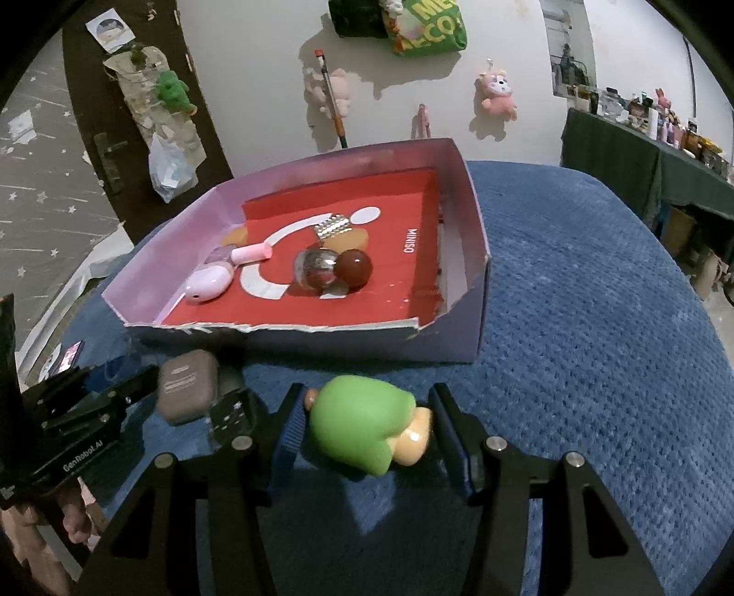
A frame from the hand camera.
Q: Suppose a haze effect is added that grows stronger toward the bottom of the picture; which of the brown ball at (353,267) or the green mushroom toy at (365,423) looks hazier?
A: the green mushroom toy
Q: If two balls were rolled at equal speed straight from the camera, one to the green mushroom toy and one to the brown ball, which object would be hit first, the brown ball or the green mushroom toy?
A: the green mushroom toy
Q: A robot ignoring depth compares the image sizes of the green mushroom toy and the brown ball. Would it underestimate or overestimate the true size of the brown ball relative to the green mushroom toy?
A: underestimate
